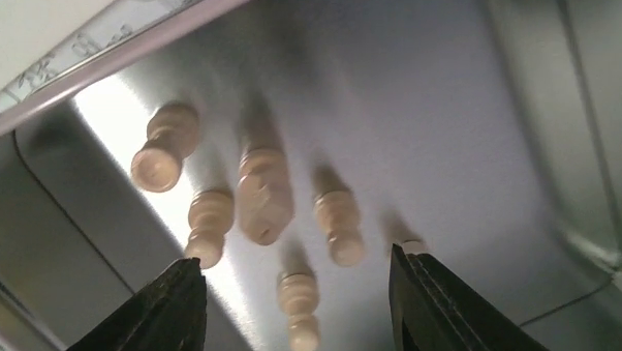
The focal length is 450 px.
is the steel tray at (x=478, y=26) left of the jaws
no

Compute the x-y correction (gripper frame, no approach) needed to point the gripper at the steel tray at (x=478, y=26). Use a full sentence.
In the gripper's own frame, pointing the fingers straight at the steel tray at (x=478, y=26) calls for a shift of 56 millimetres right and 37 millimetres up.

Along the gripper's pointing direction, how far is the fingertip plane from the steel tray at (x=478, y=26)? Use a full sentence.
Only counting the approach direction, the steel tray at (x=478, y=26) is forward of the fingertip plane by 76 millimetres.

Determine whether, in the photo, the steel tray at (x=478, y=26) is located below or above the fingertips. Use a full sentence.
In the photo, the steel tray at (x=478, y=26) is above the fingertips.

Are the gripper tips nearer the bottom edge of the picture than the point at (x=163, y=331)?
No.

